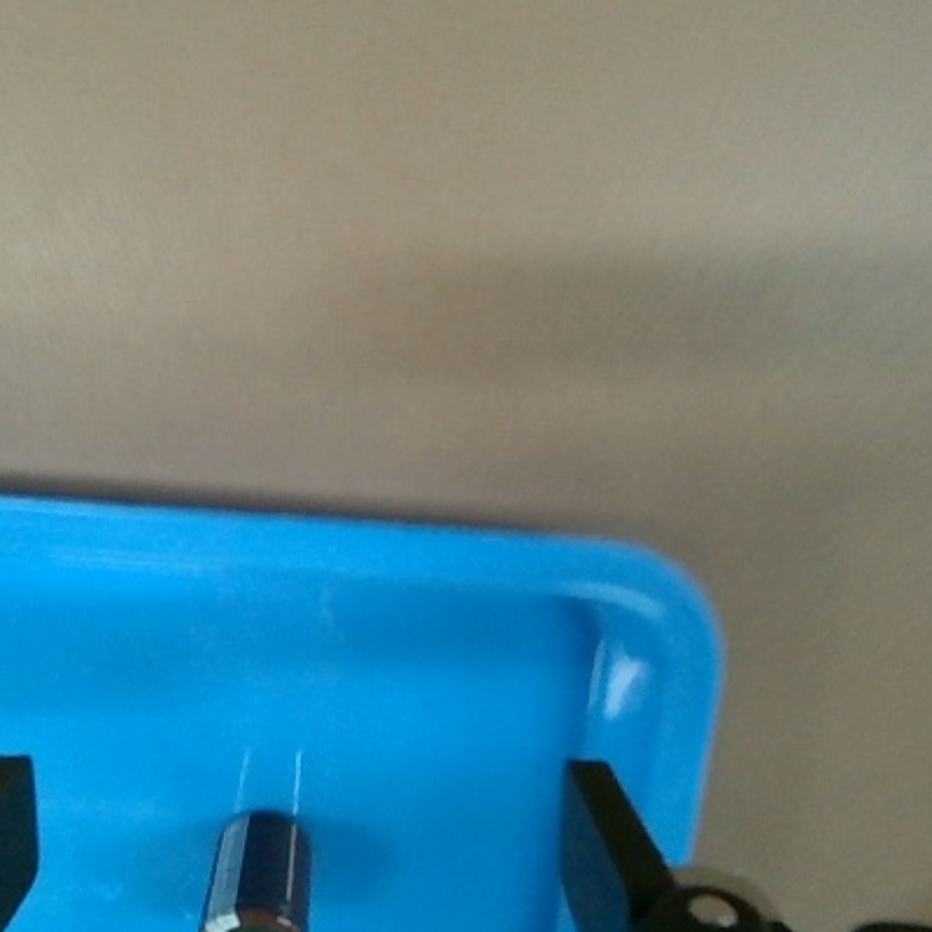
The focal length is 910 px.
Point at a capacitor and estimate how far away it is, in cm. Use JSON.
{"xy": [257, 905], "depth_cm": 23.5}
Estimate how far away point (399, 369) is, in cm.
25.1
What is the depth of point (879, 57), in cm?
23.7
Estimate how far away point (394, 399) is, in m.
0.252
